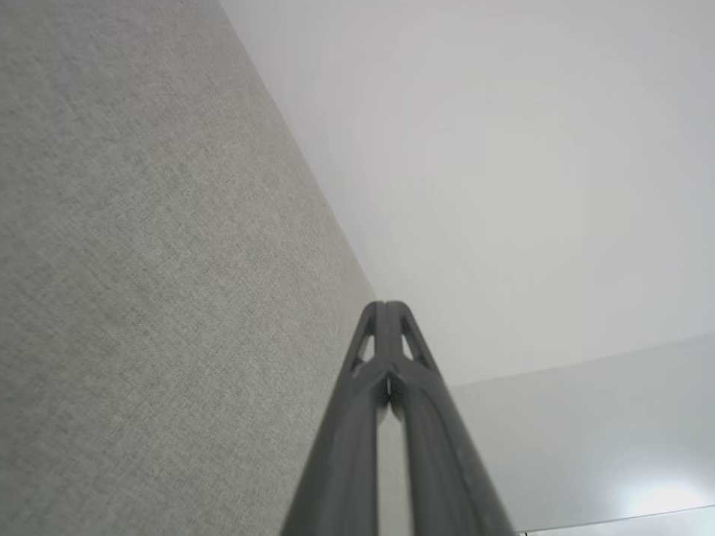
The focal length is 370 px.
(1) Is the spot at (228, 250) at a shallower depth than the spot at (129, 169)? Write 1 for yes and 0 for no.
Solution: 0
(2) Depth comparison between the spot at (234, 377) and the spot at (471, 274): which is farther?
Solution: the spot at (471, 274)
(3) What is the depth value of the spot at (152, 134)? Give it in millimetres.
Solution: around 207 mm
